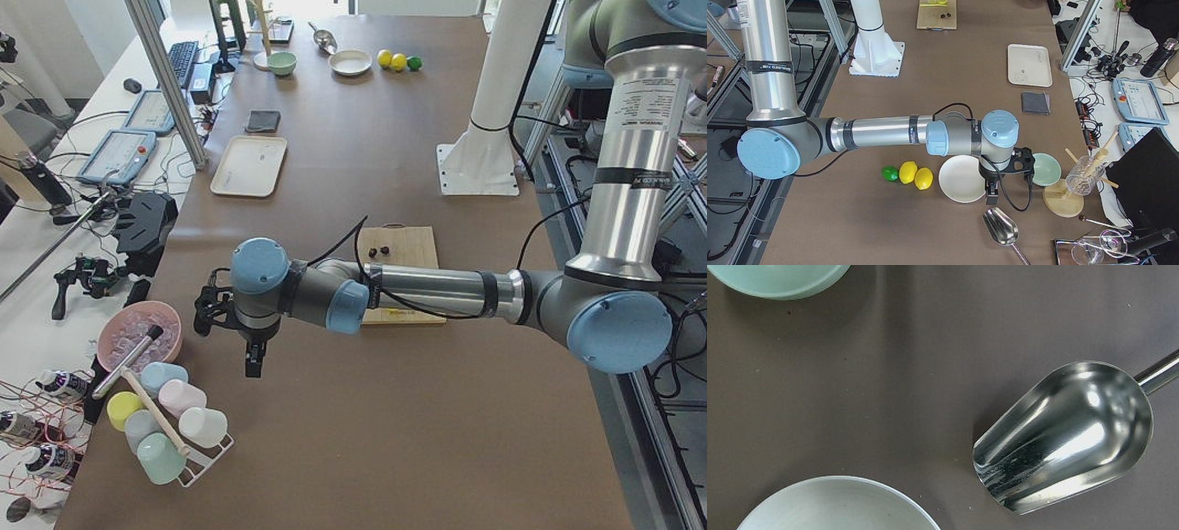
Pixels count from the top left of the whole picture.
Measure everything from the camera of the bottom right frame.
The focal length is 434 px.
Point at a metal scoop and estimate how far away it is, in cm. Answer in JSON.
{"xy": [1066, 435], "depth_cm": 35.7}
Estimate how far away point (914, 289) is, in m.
0.387
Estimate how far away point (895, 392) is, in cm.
38.3
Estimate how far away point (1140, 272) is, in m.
0.385
